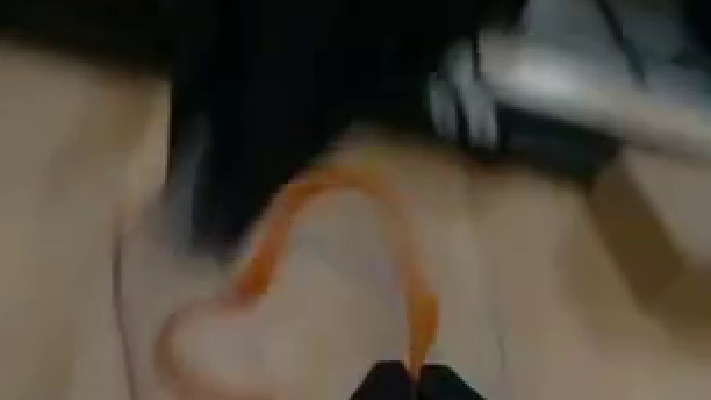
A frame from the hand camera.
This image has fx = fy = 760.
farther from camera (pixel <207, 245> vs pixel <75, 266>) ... pixel <75, 266>
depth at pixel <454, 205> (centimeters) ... 51.4
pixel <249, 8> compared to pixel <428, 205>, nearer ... pixel <249, 8>
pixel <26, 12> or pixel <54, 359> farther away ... pixel <26, 12>
